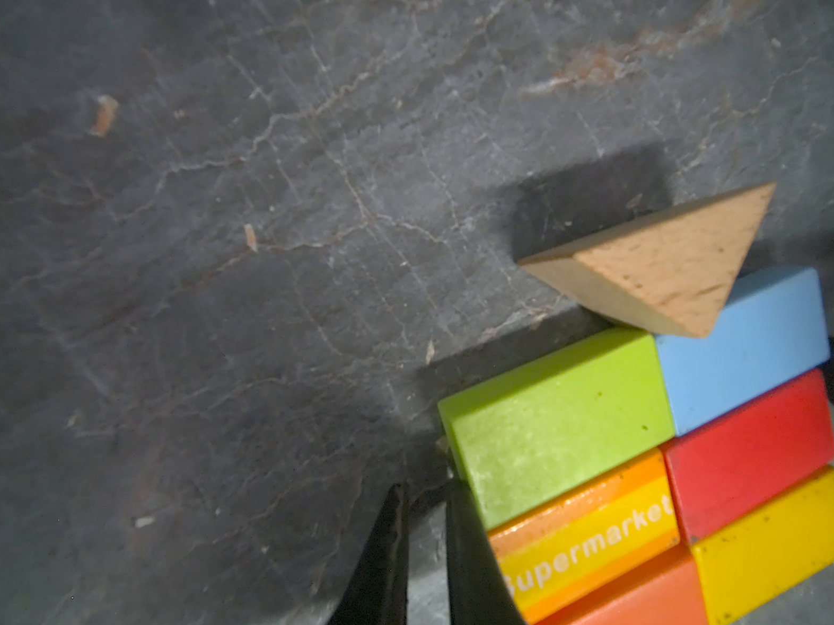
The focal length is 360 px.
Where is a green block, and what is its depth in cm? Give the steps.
Pixel: (567, 416)
Edge pixels: (458, 467), (662, 380)
Size in pixels = √((662 − 458)² + (467 − 380)²) = 222 px
Actual size ≈ 6.1 cm
Distance = focal length × actual size ÷ size in pixels = 360 × 6.1 ÷ 222 = 9.9 cm
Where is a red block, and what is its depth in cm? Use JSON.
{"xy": [740, 460], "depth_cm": 10.7}
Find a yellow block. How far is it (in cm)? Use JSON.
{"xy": [789, 537], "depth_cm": 11.3}
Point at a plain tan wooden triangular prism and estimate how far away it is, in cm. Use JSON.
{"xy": [651, 272], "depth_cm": 8.0}
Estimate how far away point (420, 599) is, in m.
0.103
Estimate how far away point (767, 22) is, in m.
0.118
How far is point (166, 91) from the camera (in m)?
0.083
